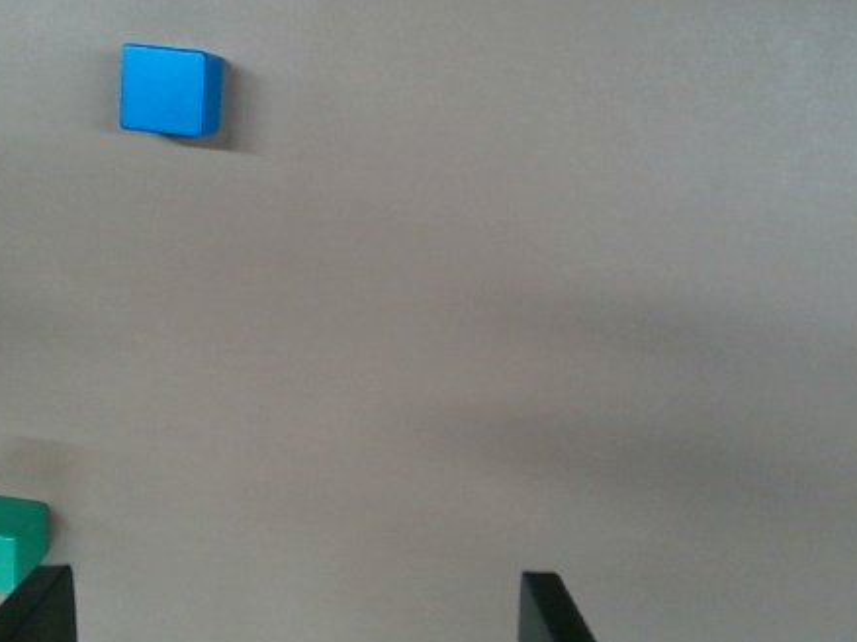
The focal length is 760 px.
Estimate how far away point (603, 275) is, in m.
0.51
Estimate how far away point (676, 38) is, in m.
0.47
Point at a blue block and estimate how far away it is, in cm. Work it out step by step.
Location: (169, 85)
Endpoints: (167, 133), (174, 49)
Span in the image = sqrt((174 - 167)**2 + (133 - 49)**2) = 84 px
Actual span ~ 4.8 cm
Distance = focal length * actual span / span in the image = 760 * 4.8 / 84 = 43.4 cm
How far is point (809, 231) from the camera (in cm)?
49.6
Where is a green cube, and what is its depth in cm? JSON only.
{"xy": [0, 537], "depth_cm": 53.4}
